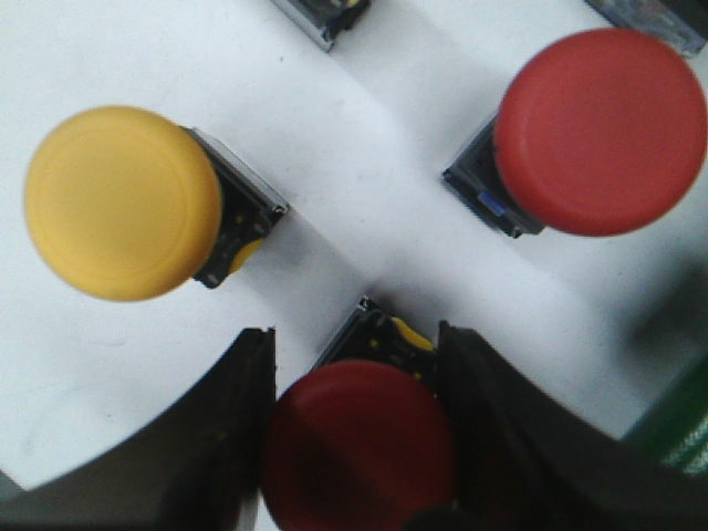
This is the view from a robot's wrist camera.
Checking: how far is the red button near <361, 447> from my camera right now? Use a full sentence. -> The camera is separated from the red button near <361, 447> by 10.0 cm.
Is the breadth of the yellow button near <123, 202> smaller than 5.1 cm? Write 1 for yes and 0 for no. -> 1
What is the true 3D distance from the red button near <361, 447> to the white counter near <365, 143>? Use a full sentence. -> The distance separating the red button near <361, 447> and the white counter near <365, 143> is roughly 10.3 cm.
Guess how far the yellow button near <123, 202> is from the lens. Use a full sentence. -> From the lens, the yellow button near <123, 202> is about 10.4 cm away.
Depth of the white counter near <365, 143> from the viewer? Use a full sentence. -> In camera coordinates, the white counter near <365, 143> has a depth of 17.6 cm.
